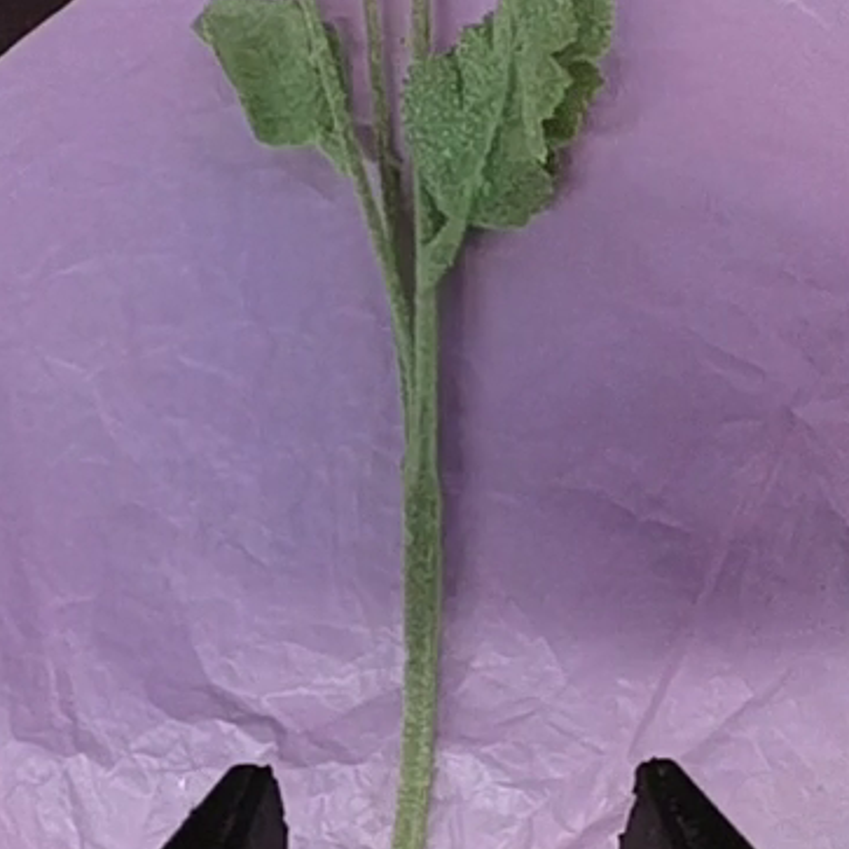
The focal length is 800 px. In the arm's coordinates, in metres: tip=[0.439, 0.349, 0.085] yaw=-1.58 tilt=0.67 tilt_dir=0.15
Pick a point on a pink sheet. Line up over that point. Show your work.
Pink sheet: at (810, 447)
Spot straight below the gripper: (491, 720)
Error right in the image: about 0.070 m
Error up in the image: about 0.053 m
Image right, in the arm's axes = (cos(yaw), sin(yaw)) = (cos(-1.58), sin(-1.58)) = (-0.009, -1.000)
Image up, in the arm's axes = (-sin(yaw), cos(yaw)) = (1.000, -0.009)
Move = error right * image right + error up * image up = 0.070 * (-0.009, -1.000) + 0.053 * (1.000, -0.009) = (0.052, -0.070) m
Goal = tip + move = (0.439, 0.349) + (0.052, -0.070) = (0.491, 0.279) m
Distance to move = sqrt(0.052^2 + (-0.070)^2) = 0.087 m
Lined up before moving (within 0.02 m)? 0.087 >= 0.02, so no
